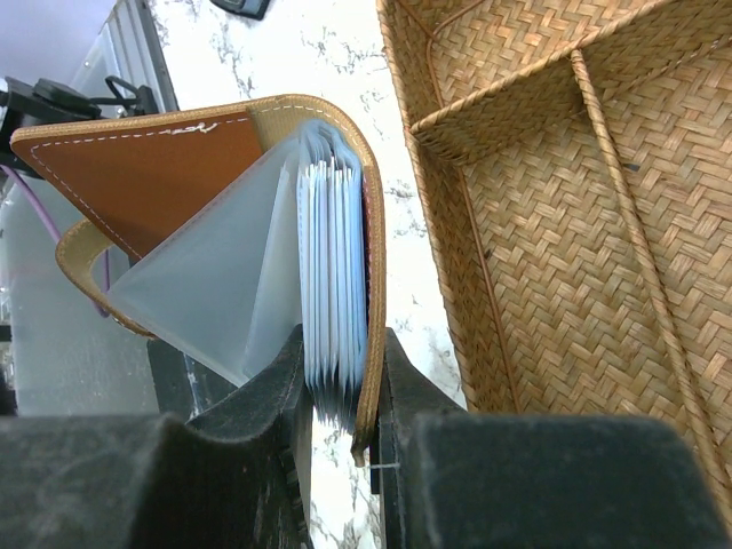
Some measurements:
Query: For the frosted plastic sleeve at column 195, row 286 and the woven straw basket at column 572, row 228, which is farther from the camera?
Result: The woven straw basket sits farther back.
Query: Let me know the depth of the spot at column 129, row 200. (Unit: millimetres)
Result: Looks like 151 mm.
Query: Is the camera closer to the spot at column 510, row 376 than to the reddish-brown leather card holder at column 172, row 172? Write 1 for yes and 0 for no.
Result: 0
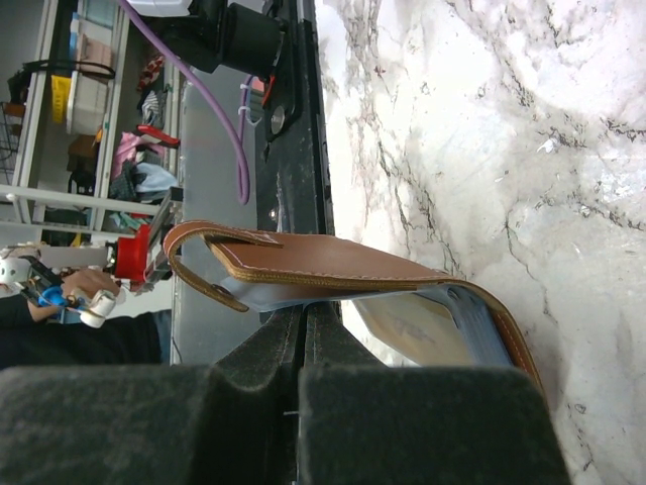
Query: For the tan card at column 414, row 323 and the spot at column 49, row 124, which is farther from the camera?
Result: The spot at column 49, row 124 sits farther back.
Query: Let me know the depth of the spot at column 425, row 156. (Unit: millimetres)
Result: Looks like 241 mm.
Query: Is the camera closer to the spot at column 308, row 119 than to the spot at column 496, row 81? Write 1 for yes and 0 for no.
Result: 0
